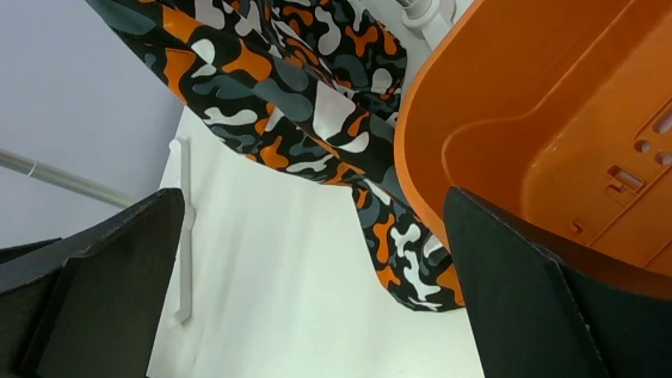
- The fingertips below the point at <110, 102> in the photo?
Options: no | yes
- yes
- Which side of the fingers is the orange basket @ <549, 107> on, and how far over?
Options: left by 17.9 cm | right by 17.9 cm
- right by 17.9 cm
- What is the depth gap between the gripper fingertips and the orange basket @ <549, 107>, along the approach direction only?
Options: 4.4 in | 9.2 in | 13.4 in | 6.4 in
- 6.4 in
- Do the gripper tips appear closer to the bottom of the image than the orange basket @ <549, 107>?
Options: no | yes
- yes
